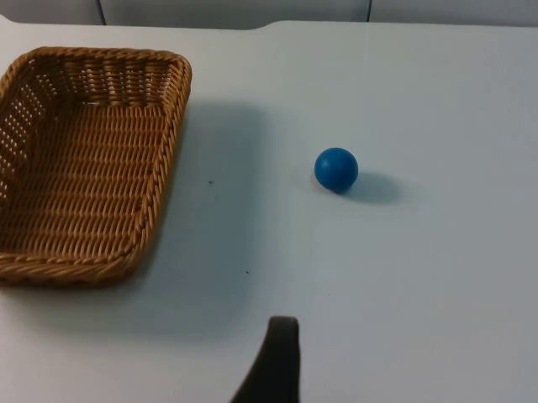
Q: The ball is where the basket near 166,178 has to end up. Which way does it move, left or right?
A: Right
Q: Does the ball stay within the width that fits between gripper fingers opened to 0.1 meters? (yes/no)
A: Yes
